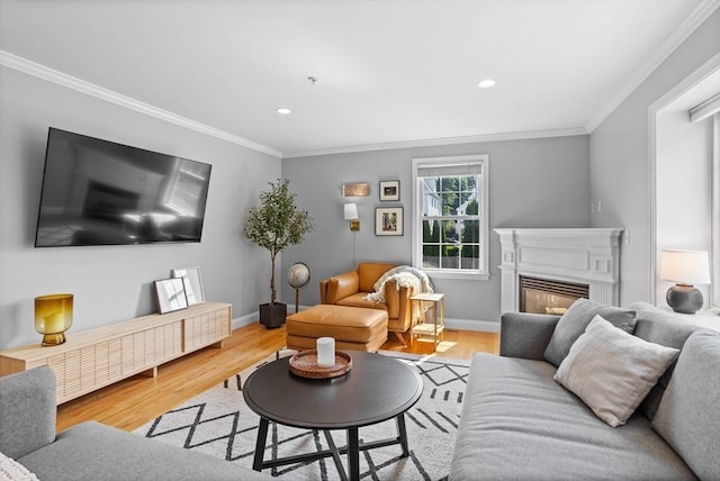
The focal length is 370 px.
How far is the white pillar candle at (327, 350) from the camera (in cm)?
197.9
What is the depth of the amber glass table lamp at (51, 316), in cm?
260.2
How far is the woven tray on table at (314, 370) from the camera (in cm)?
198.6
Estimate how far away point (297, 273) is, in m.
4.97
